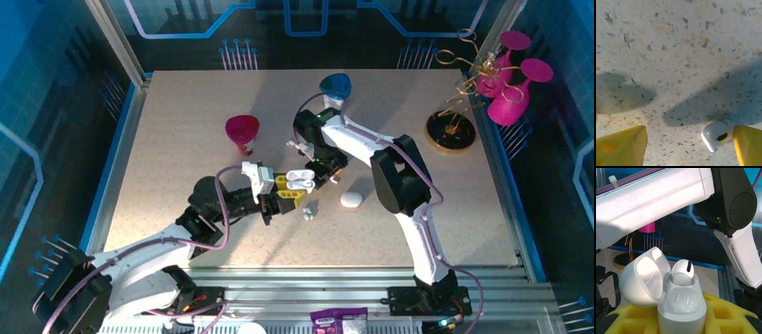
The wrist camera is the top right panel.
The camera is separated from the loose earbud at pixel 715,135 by 4 in.
